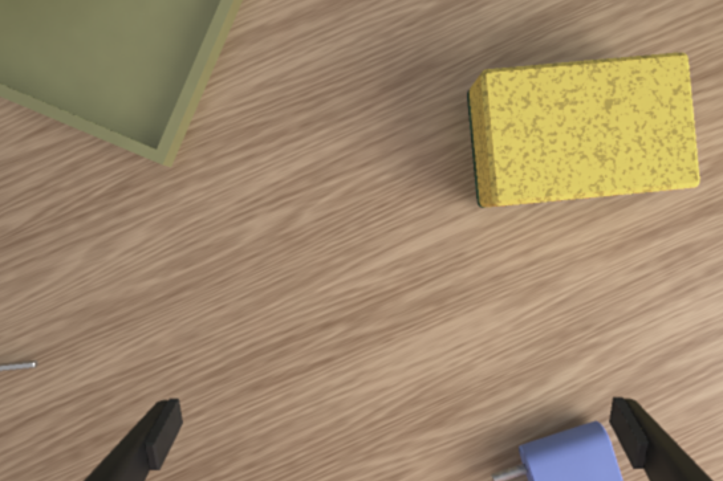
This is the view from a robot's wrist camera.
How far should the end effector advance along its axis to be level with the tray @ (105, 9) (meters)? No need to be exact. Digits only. 0.16
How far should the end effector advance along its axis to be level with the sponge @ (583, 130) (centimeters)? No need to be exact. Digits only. 12
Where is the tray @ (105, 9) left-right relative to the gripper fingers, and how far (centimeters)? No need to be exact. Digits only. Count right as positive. -13
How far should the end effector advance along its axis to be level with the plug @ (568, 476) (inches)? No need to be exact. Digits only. 3
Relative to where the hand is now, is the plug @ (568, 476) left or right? right
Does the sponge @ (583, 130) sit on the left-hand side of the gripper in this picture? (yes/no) no
